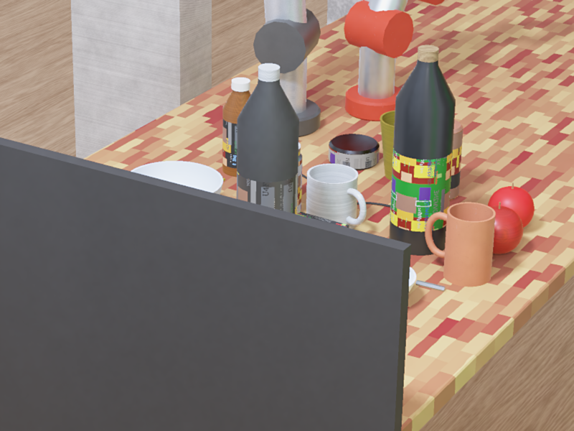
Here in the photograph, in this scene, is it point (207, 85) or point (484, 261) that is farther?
point (207, 85)

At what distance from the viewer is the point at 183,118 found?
3123 millimetres

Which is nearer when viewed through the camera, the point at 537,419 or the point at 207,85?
the point at 537,419

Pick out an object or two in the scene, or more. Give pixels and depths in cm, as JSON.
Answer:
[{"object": "mug", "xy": [335, 194], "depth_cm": 267.0}]

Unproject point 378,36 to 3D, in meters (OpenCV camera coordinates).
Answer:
(0.159, -0.309, 3.058)

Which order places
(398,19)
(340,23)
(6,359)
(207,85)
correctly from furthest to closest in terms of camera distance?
(207,85) > (340,23) > (398,19) > (6,359)

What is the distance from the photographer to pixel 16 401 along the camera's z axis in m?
2.46

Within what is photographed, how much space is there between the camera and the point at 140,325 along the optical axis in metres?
2.29

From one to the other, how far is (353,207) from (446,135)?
0.21 m

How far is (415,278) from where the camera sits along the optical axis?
248.0 cm

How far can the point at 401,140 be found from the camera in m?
2.58

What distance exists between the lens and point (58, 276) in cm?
233.5

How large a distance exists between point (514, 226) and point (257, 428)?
22.75 inches

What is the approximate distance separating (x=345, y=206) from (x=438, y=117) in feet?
0.75

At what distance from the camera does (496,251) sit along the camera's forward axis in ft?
8.60

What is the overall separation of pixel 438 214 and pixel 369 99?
0.61 m

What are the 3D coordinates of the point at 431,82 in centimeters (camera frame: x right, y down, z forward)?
(20.8, -19.1, 254.0)

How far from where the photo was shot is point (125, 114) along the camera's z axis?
4736 mm
